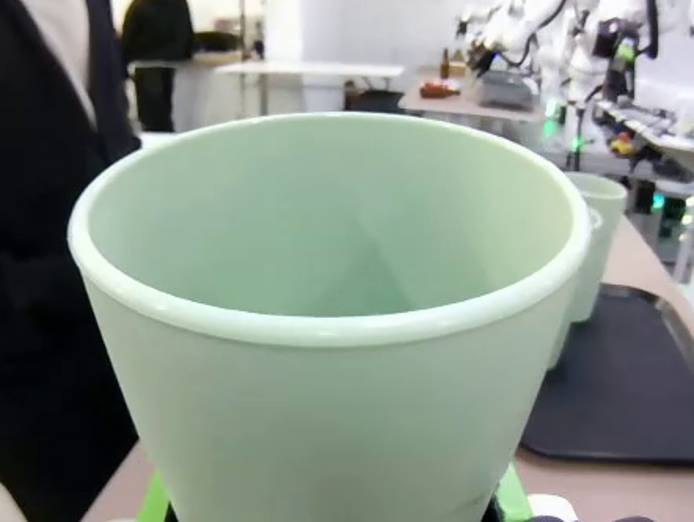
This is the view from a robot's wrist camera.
**Question:** Depth-wise, which is further back, point (327,417) or point (8,143)? Format: JSON
**Answer:** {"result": "point (8,143)"}

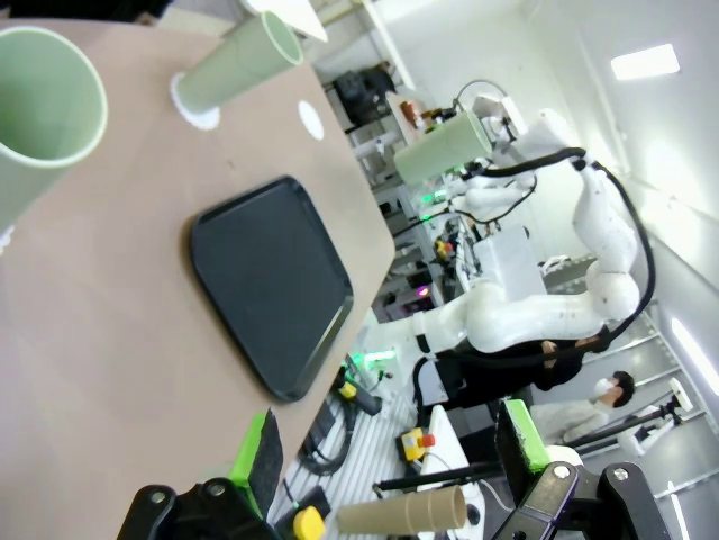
**Question:** Depth-wise, which is further back, point (11,366) or point (79,264)? Format: JSON
**Answer:** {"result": "point (79,264)"}

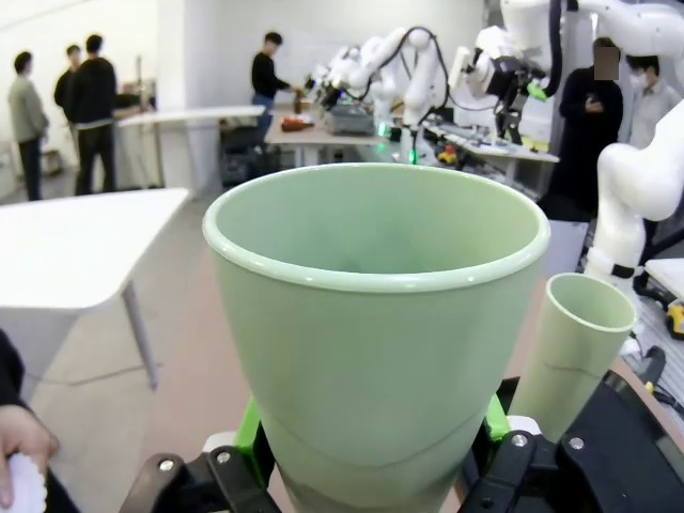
**Question:** Depth-wise, which is further back, point (200,245) or point (446,37)? Format: JSON
**Answer:** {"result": "point (446,37)"}

